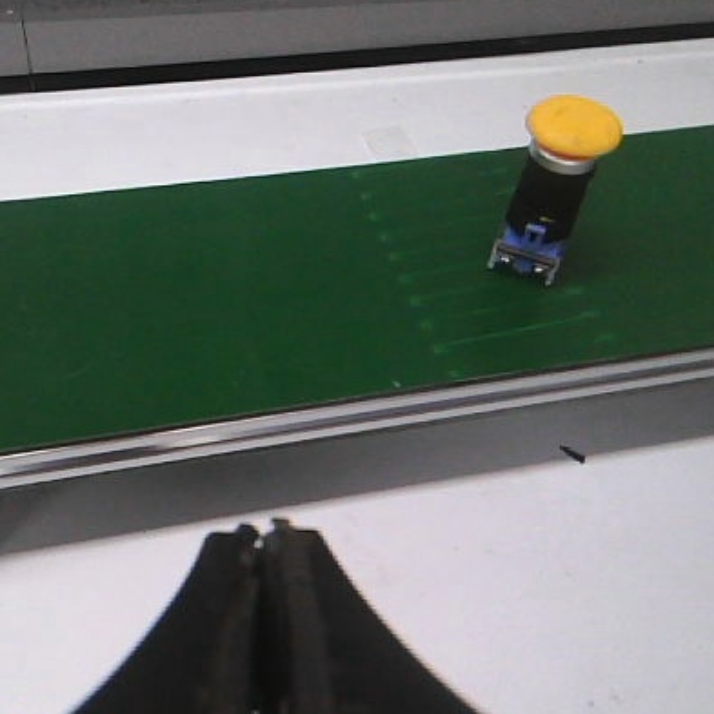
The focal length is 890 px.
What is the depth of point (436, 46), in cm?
65.2
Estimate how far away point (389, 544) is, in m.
0.397
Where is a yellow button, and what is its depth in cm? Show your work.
Pixel: (573, 126)
Edges: (527, 126), (622, 126)
Apparent size = 622 - 527 = 95 px
Real size: about 3.7 cm
Depth = focal length * real size / apparent size = 890 * 3.7 / 95 = 34.7 cm
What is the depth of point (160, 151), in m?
0.570
